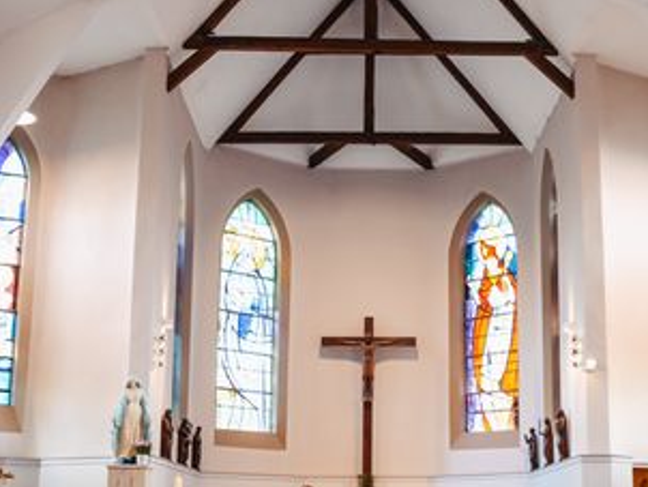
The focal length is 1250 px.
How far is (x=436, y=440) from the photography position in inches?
754

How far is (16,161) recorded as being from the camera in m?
15.6

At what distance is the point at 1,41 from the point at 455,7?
6.91 meters

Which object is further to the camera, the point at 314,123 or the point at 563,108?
the point at 314,123

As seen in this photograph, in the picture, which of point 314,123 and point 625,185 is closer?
point 625,185

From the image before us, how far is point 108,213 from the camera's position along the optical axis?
1511 centimetres

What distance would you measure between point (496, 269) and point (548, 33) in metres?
4.69

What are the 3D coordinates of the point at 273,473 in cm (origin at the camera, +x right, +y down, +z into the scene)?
(-75, 344, 1883)

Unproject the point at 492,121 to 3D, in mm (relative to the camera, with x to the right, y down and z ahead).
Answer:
(2498, -1817, 18463)

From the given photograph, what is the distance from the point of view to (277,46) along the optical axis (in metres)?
15.2

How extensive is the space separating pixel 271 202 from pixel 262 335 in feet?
6.88

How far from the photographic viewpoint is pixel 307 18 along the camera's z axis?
17.4m

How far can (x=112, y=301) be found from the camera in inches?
585

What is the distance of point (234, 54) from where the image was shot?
17.0 meters

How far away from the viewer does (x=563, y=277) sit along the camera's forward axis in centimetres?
1621

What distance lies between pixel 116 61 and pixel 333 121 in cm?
452

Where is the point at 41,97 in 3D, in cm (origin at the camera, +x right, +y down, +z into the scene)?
(-346, -180, 1588)

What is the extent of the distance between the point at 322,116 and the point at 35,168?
500 centimetres

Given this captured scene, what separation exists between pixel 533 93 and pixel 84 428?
7.43 metres

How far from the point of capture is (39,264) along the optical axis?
1551cm

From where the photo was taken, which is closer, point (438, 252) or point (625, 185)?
point (625, 185)
